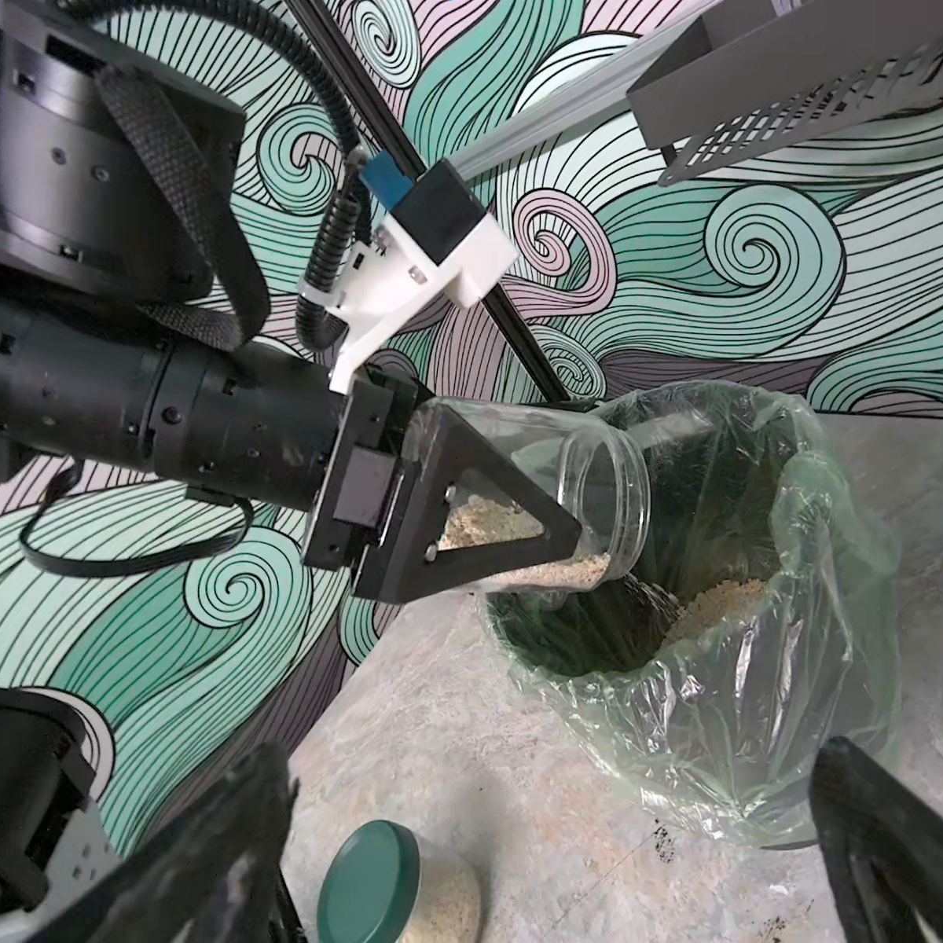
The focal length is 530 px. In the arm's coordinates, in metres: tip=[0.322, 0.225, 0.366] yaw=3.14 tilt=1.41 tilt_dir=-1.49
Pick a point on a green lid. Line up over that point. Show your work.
Green lid: pixel (370, 889)
Going straight down, the gripper lands: below the image
Offset right in the image ≈ -0.283 m
Offset up in the image ≈ 0.090 m
Image right, in the arm's axes = (cos(yaw), sin(yaw)) = (cos(3.14), sin(3.14)) = (-1.000, 0.002)
Image up, in the arm's axes = (-sin(yaw), cos(yaw)) = (-0.002, -1.000)
Move = offset right × image right + offset up × image up = -0.283 × (-1.000, 0.002) + 0.090 × (-0.002, -1.000) = (0.283, -0.091) m
New position = tip + move = (0.322, 0.225) + (0.283, -0.091) = (0.605, 0.134) m
Length of the move = √(0.283² + (-0.091)²) = 0.297 m
Lined up before the move (within 0.02 m)? 0.297 ≥ 0.02, so no
